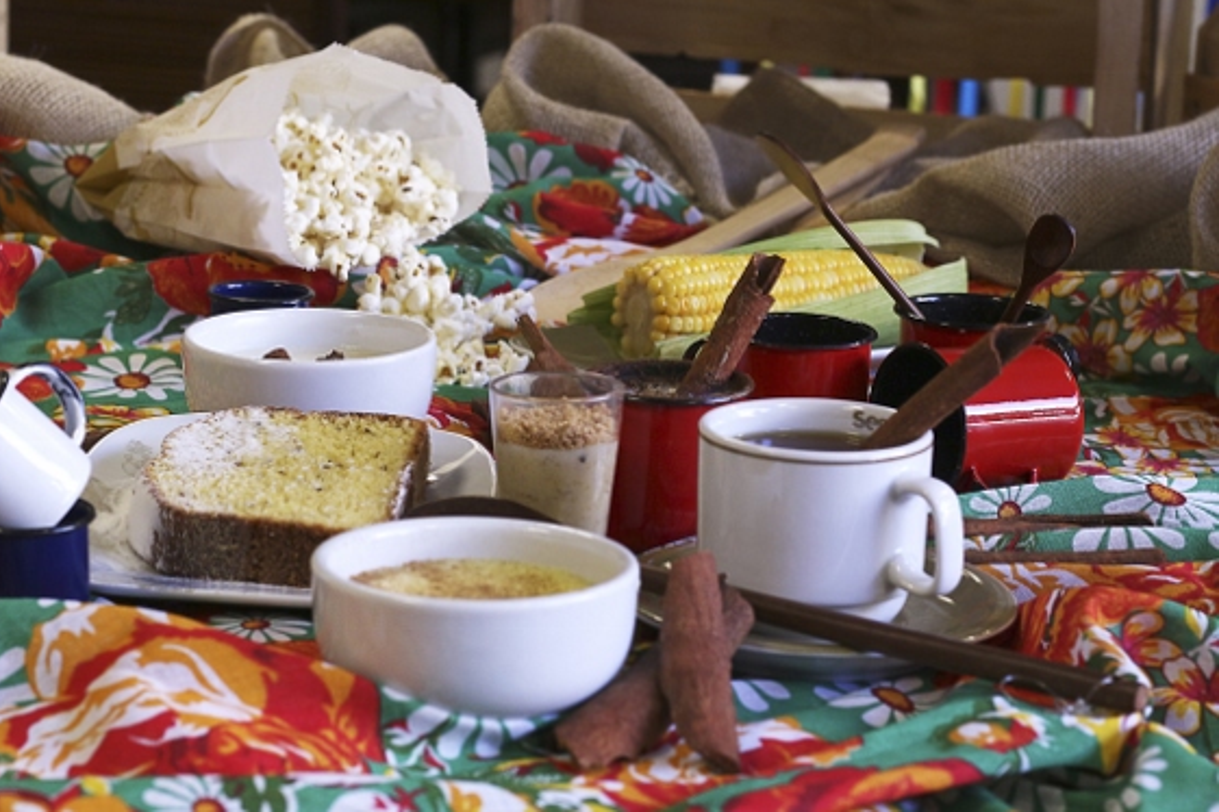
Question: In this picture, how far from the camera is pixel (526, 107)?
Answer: 5.9 ft

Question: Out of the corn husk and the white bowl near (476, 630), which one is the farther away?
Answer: The corn husk

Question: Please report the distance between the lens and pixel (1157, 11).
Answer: 6.3 ft

